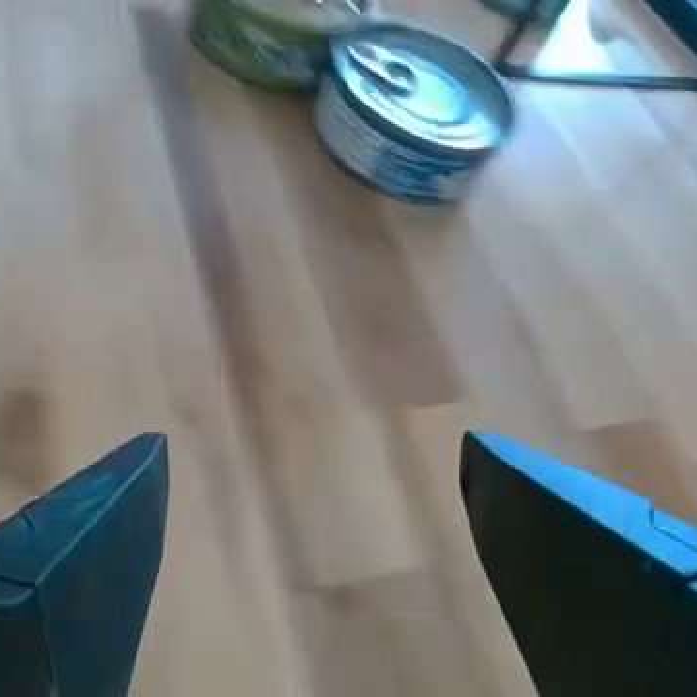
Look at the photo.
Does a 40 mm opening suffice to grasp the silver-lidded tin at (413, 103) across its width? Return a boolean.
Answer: False
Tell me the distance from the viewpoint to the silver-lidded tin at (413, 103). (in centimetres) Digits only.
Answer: 26.5
